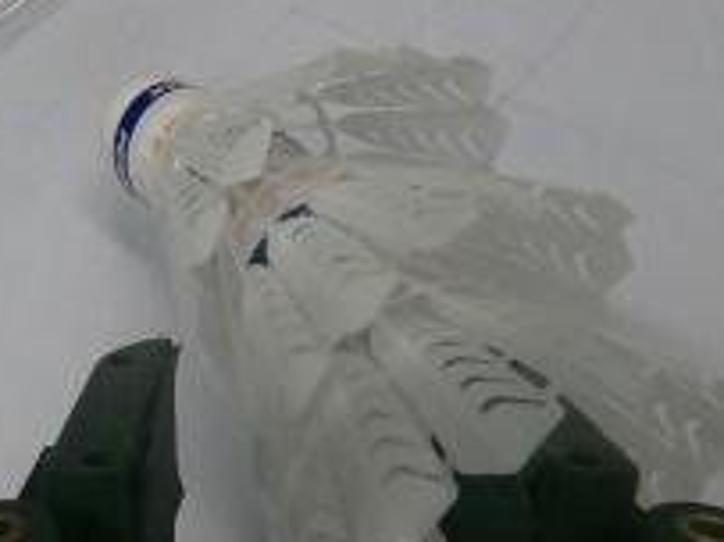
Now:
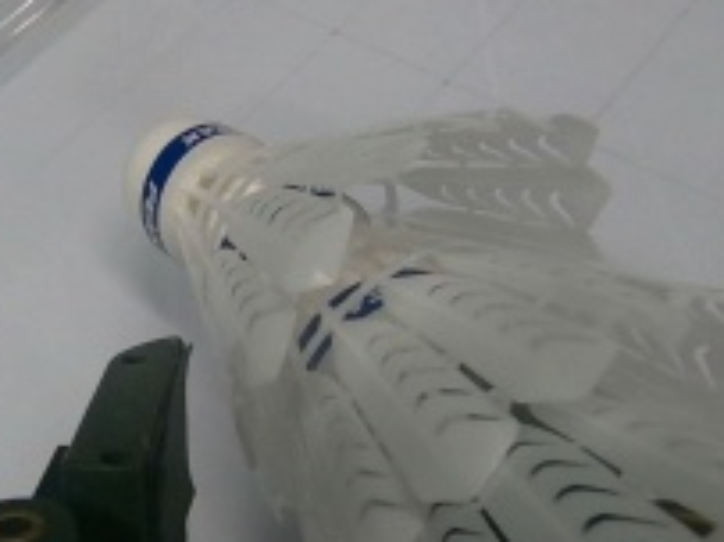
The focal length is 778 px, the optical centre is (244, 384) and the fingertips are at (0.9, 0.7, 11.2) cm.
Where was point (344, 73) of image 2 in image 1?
[301, 44]
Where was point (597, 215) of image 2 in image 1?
[500, 150]
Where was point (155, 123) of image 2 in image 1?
[126, 82]
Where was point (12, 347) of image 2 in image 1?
[1, 285]
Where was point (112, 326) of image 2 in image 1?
[90, 265]
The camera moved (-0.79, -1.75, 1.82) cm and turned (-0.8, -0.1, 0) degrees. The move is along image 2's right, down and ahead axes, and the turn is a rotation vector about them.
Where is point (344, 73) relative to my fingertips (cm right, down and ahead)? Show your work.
Match in image 1: (301, 44)
Lens distortion: small
Corrected for the turn = (301, 44) rotated by (0.8, 0.1, 0) degrees = (303, 31)
Parallax in y = 31 - 73 = -42 px
Pixels from centre = 31 - 384 = -353 px
Depth = (focal length · move down - pixels from centre · move ahead) / parallax = (778 · (-1.75) - (-353) · 1.82) / (-42) = (-1361.5 - (-642.46)) / (-42) = -719.04 / (-42) = 17.1 cm
Right of the camera = (x - centre x) · depth / focal length = (344 - 244) · 17.1 / 778 = 2.2 cm
Down from the camera = (y - centre y) · depth / focal length = (73 - 384) · 17.1 / 778 = -6.8 cm
Offset = (right, down, depth) - fingertips = (2.2, -6.8, 17.1) - (0.9, 0.7, 11.2) = (1.3, -7.5, 5.9) cm
Would closing now pinch that exact spot? no
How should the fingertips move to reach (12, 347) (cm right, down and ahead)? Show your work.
Match in image 1: (1, 285)
Lens distortion: small
Corrected for the turn = (1, 285) rotated by (0.8, 0.1, 0) degrees = (2, 274)
Parallax in y = 274 - 347 = -73 px
Pixels from centre = 274 - 384 = -110 px
Depth = (focal length · move down - pixels from centre · move ahead) / parallax = (778 · (-1.75) - (-110) · 1.82) / (-73) = (-1361.5 - (-200.2)) / (-73) = -1161.3 / (-73) = 15.9 cm
Right of the camera = (x - centre x) · depth / focal length = (12 - 244) · 15.9 / 778 = -4.7 cm
Down from the camera = (y - centre y) · depth / focal length = (347 - 384) · 15.9 / 778 = -0.8 cm
Offset = (right, down, depth) - fingertips = (-4.7, -0.8, 15.9) - (0.9, 0.7, 11.2) = (-5.6, -1.5, 4.7) cm
Would closing now pinch that exact spot? no
